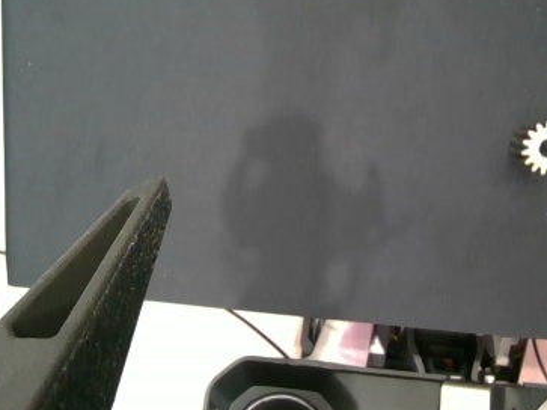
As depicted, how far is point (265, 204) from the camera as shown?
41.4cm

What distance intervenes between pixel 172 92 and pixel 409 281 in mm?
254

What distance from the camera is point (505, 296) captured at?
0.418 m

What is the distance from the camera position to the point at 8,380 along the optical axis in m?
0.072

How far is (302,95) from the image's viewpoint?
0.395 metres

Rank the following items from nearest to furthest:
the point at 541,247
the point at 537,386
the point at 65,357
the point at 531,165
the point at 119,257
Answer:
the point at 65,357
the point at 119,257
the point at 531,165
the point at 541,247
the point at 537,386

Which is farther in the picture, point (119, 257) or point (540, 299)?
point (540, 299)

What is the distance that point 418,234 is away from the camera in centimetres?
41.3

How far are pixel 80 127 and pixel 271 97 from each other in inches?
6.12

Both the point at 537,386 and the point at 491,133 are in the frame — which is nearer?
the point at 491,133

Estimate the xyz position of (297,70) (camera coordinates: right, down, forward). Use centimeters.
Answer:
(2.0, -10.7, 39.1)

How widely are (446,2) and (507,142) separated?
0.405ft

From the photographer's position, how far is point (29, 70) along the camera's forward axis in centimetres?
40.1

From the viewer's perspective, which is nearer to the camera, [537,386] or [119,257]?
[119,257]

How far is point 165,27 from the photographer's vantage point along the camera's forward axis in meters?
0.390

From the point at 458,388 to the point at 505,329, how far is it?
96 mm

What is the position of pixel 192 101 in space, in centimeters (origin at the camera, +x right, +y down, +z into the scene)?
(-6.4, -8.2, 40.0)

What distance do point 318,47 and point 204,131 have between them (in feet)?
0.373

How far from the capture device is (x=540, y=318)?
1.380 feet

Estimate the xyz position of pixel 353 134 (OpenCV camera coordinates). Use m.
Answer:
(0.066, -0.057, 0.399)

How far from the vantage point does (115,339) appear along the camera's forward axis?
9.4 centimetres

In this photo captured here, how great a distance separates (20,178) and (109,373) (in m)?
0.374

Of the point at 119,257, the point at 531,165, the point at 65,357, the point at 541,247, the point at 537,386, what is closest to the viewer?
the point at 65,357
